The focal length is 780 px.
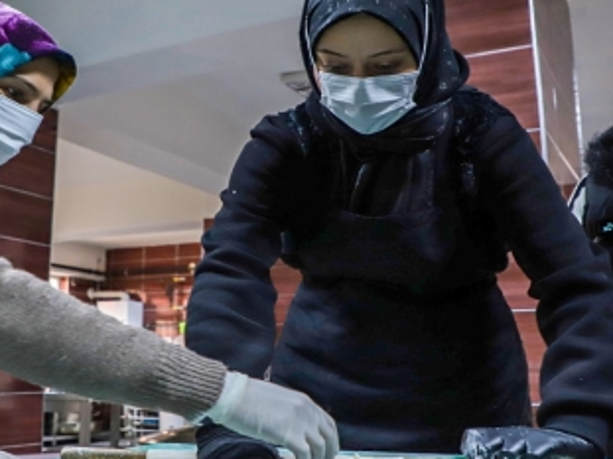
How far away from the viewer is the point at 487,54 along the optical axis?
10.1 ft

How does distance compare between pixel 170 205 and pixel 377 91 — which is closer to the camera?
pixel 377 91

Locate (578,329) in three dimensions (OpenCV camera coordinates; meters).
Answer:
(0.41, 0.15, 1.22)

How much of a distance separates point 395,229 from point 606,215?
1.99ft

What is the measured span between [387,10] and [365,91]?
13cm

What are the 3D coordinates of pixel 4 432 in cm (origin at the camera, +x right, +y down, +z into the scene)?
(-189, 127, 471)

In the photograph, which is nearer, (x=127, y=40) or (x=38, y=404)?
(x=127, y=40)

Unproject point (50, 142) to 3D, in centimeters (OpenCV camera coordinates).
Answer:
(-177, -60, 525)

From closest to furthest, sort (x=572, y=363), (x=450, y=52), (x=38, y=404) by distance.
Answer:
(x=572, y=363) < (x=450, y=52) < (x=38, y=404)

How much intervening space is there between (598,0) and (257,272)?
140 inches

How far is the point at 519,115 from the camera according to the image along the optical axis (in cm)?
302

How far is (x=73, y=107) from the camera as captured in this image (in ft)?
18.5

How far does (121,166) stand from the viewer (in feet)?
29.3

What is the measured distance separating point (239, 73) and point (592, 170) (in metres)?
4.17

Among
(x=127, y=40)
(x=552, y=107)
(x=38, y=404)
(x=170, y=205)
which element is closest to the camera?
(x=552, y=107)

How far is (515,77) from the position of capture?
3.02 m

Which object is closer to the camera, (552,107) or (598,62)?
(552,107)

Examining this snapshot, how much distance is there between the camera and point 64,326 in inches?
31.5

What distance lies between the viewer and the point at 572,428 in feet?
3.71

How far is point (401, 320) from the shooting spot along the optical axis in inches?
54.9

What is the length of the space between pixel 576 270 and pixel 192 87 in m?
5.29

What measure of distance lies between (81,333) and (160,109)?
18.8ft

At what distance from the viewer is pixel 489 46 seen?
307 cm
